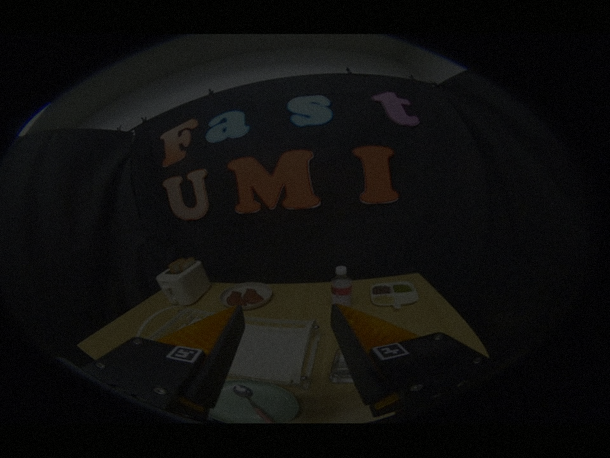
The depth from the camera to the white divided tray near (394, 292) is 24.6 in.
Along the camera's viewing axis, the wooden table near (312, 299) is 26.8 in out.
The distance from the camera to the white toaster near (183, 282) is 25.4 in.
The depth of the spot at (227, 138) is 30.5 in.
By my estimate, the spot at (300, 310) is 24.9 in from the camera.
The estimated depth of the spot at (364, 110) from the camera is 27.4 in.
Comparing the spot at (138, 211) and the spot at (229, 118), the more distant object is the spot at (138, 211).
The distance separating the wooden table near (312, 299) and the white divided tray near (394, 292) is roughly 11.2 in.
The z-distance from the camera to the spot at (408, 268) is 32.5 in.
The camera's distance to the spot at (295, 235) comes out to 33.5 in.
